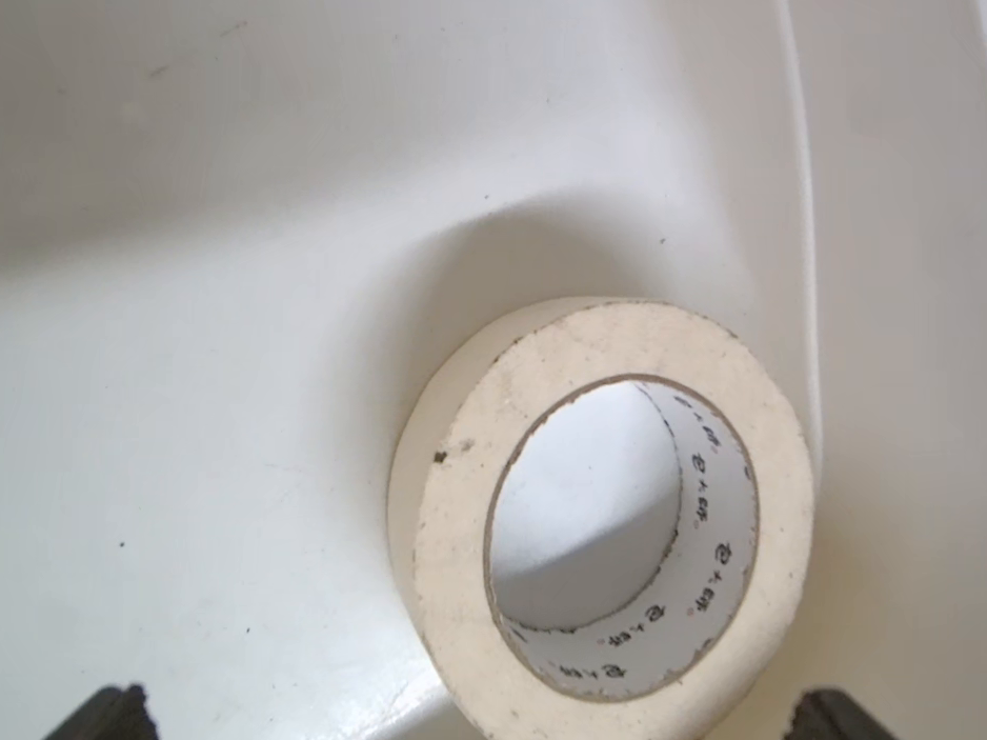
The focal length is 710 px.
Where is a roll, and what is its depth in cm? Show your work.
Pixel: (598, 694)
Edges: (409, 606), (807, 447)
Apparent size = √((807 − 409)² + (606 − 447)²) = 429 px
Physical size ≈ 11.4 cm
Distance = focal length × physical size / apparent size = 710 × 11.4 / 429 = 18.9 cm
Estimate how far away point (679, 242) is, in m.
0.22
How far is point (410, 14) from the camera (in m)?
0.19
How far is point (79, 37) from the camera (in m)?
0.17
